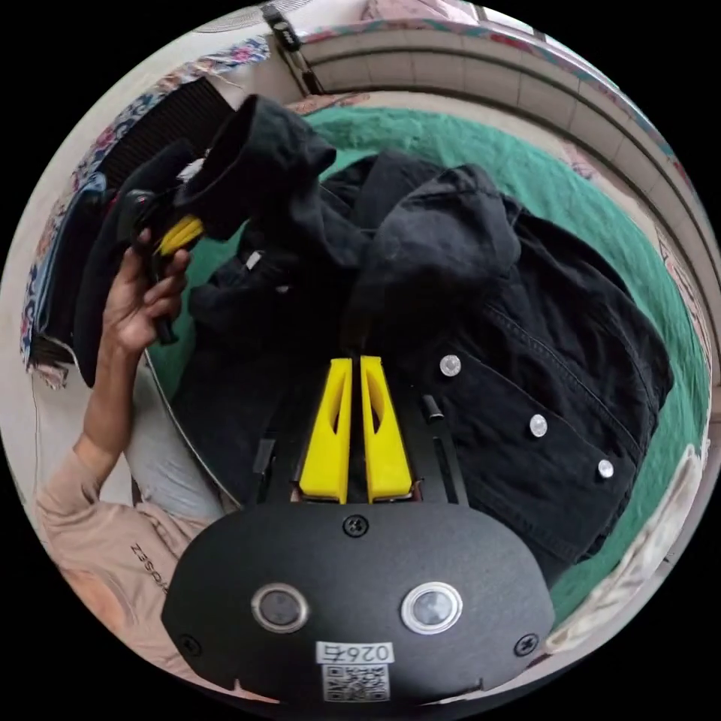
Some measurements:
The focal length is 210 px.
camera-to-black jacket seen at 481,323 distance: 16.0 centimetres
the spot at 224,340 z distance from camera: 20.0 centimetres
viewer distance to the spot at 259,345: 19.0 centimetres
the spot at 270,298 camera depth: 19.7 centimetres
